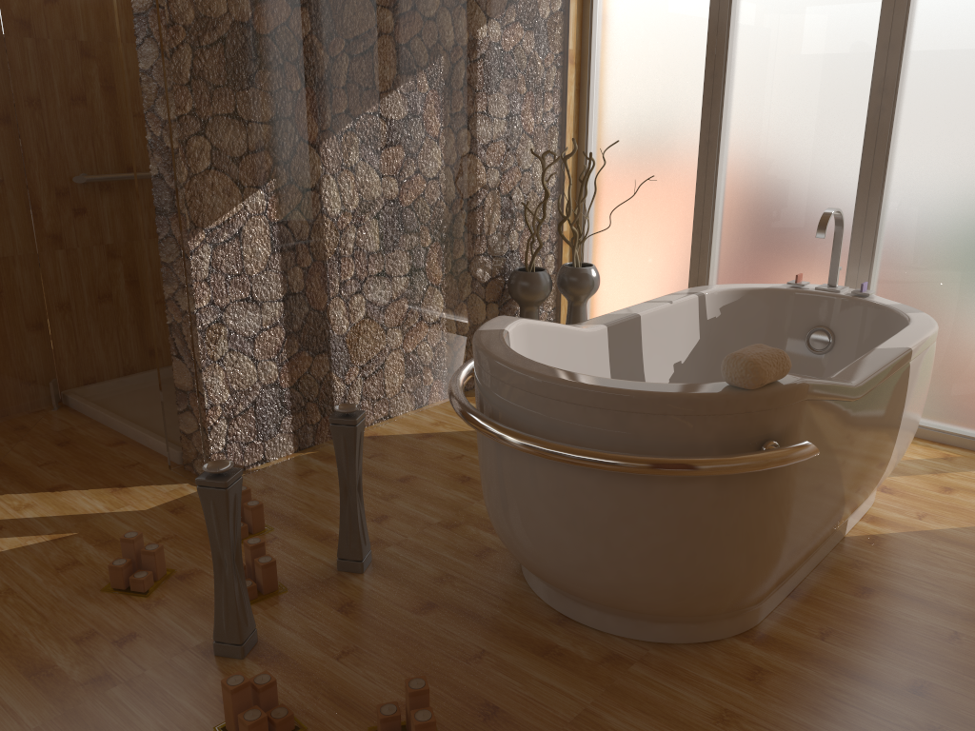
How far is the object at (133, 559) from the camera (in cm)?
229.4
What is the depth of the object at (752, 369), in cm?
177.4
